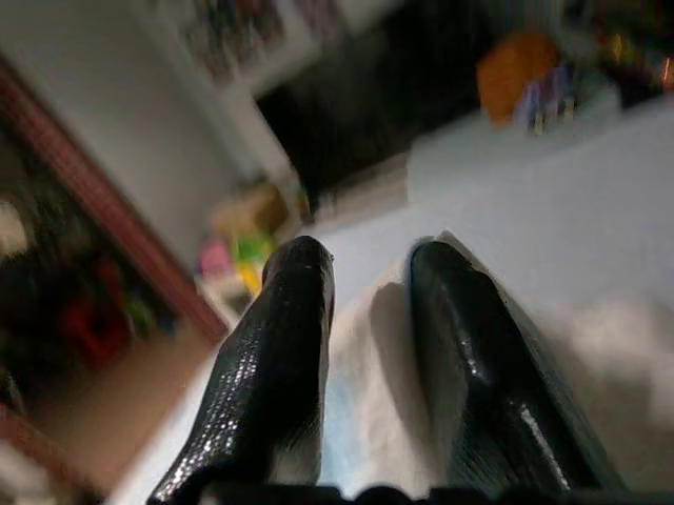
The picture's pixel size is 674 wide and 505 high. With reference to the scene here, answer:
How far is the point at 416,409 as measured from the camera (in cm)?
8.8

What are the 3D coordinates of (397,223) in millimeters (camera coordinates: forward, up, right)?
(872, 47, 123)

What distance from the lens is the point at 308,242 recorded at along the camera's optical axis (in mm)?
89

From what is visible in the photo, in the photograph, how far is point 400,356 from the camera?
9.1cm

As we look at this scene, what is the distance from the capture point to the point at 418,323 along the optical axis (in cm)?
8.6

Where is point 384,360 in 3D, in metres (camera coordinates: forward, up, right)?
(0.093, -0.025, 0.010)

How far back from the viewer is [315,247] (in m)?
0.088

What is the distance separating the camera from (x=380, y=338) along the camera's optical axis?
0.095m

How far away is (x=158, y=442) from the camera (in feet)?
2.212

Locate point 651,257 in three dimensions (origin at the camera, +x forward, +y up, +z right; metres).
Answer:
(0.398, -0.010, 0.294)

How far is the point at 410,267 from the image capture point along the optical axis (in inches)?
3.56

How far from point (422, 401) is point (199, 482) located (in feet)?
0.145

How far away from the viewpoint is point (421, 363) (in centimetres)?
8.6
